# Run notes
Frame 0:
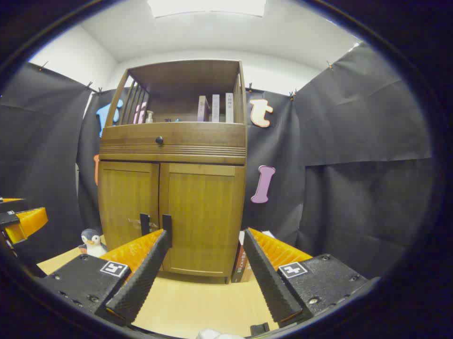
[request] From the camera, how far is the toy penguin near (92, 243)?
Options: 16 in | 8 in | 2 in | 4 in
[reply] 16 in
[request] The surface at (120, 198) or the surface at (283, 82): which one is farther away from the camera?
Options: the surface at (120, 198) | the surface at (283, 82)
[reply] the surface at (283, 82)
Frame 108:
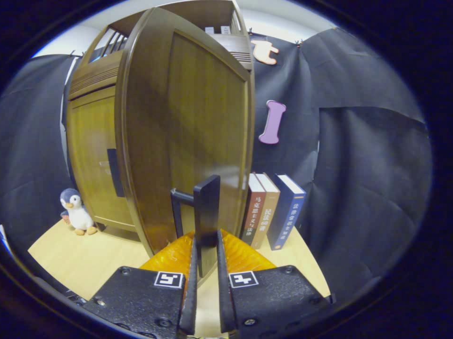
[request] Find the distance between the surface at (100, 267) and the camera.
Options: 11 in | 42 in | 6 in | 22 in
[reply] 11 in
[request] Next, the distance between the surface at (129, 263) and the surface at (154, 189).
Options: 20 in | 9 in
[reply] 20 in
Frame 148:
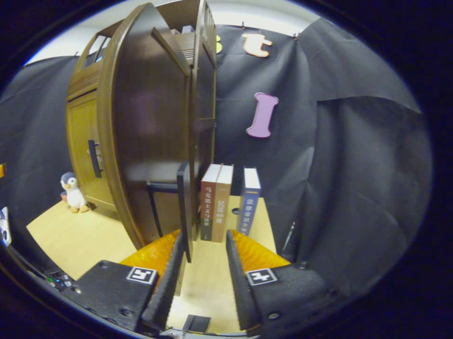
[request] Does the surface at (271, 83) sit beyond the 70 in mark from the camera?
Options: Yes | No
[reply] No
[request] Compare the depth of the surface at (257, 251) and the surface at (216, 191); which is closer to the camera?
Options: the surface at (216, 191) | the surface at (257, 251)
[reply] the surface at (257, 251)
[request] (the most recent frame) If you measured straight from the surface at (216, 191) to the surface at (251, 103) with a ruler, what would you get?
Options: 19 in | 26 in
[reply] 26 in
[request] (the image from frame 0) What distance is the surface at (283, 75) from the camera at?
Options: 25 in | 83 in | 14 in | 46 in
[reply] 46 in
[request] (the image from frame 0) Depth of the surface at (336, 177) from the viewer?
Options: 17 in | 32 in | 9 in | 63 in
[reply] 32 in
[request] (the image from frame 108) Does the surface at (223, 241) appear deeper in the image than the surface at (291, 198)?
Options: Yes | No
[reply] No
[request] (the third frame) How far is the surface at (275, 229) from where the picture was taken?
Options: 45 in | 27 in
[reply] 45 in
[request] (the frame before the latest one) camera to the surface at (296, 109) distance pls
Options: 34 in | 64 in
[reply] 34 in
